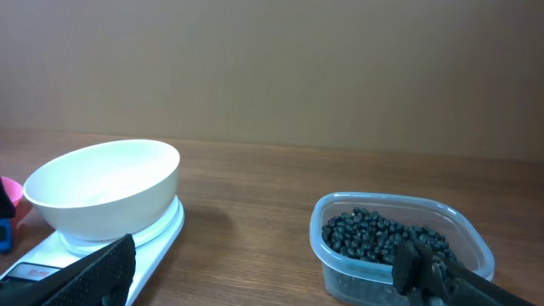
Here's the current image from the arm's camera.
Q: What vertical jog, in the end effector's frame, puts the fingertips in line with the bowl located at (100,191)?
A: 141 mm down
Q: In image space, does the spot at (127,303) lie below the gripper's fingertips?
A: yes
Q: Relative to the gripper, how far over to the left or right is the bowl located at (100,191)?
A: 241 mm to the left
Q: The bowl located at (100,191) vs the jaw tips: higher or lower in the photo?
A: higher
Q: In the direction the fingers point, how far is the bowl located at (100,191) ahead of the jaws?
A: 256 mm
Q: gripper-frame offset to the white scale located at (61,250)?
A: 242 mm to the left, then 164 mm down, then 167 mm forward
